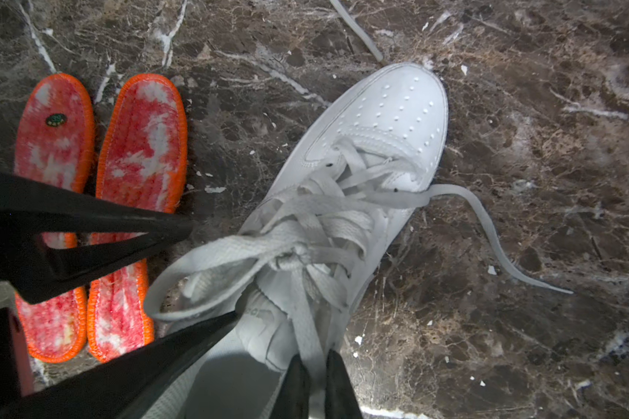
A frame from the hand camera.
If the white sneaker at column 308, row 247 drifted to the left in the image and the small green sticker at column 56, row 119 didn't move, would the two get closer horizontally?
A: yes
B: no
A
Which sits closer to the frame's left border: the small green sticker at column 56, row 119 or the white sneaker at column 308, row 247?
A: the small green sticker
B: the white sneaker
A
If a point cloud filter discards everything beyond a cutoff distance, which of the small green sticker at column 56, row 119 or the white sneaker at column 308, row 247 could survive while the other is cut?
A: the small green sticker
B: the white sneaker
B
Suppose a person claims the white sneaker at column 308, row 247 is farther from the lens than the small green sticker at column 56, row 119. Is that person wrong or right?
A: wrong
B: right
A
